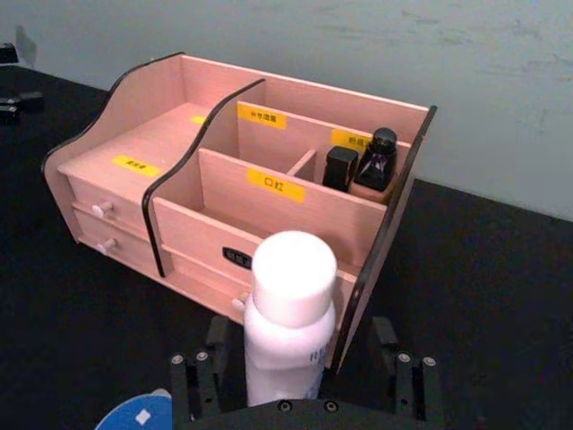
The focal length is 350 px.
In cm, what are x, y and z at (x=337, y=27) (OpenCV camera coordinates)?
(6.3, -22.1, 41.1)

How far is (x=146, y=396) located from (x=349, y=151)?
0.203 metres

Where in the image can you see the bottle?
[292, 313]

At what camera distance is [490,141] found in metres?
0.408

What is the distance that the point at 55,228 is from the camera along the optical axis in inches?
14.13

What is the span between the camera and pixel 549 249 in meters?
0.368

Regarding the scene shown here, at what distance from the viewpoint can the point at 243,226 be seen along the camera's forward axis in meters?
0.308

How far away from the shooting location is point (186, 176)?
28.9 centimetres

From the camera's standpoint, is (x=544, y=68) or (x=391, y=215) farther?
(x=544, y=68)

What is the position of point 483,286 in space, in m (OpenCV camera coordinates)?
(0.186, 0.066, 0.327)

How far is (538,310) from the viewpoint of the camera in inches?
12.11

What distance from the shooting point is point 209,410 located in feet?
0.374

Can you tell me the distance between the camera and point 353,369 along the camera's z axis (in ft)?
0.853

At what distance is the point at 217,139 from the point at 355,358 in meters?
0.214

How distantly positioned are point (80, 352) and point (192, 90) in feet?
0.945

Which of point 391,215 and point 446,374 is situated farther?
point 446,374

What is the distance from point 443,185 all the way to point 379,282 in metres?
0.212

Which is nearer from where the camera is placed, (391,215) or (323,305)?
(323,305)
